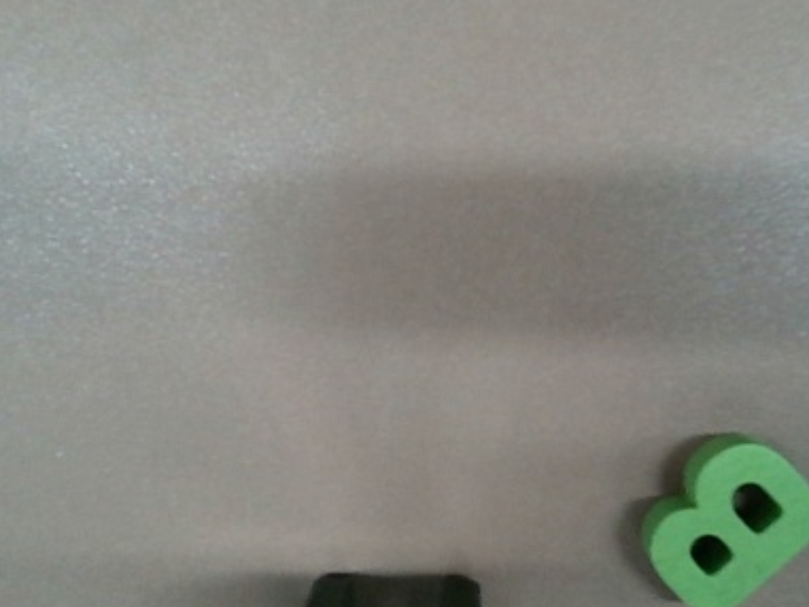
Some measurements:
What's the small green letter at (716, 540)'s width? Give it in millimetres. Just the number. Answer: 31
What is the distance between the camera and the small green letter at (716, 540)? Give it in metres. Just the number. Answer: 0.155
